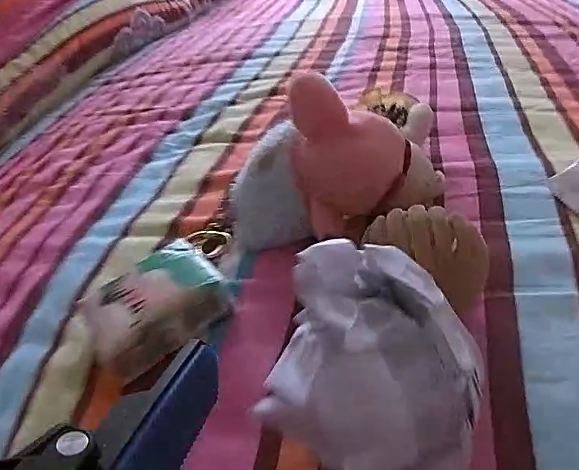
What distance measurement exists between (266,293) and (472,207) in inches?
4.94

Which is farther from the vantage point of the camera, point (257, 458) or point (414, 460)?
point (257, 458)

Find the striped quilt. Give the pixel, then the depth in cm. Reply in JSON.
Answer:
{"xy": [557, 134], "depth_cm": 30.1}

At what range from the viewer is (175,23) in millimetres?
824

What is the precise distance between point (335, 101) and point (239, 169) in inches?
5.66

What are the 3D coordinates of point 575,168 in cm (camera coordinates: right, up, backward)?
(15.9, 3.7, -23.0)

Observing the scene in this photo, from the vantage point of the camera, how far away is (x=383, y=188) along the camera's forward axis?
226 millimetres

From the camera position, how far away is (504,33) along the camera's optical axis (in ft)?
1.698

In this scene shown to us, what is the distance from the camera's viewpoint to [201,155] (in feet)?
1.221

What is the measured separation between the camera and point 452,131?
1.074 ft

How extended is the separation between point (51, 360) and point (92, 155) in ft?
0.817

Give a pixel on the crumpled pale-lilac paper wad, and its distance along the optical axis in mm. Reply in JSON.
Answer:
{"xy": [376, 365], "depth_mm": 127}

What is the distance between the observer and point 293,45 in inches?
23.20

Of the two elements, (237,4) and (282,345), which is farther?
(237,4)

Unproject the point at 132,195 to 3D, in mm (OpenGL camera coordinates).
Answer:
(-120, 28, -343)

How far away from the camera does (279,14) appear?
2.537ft

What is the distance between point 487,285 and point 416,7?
24.50 inches

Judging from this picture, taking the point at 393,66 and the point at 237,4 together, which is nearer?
the point at 393,66

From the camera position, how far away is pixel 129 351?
7.82 inches
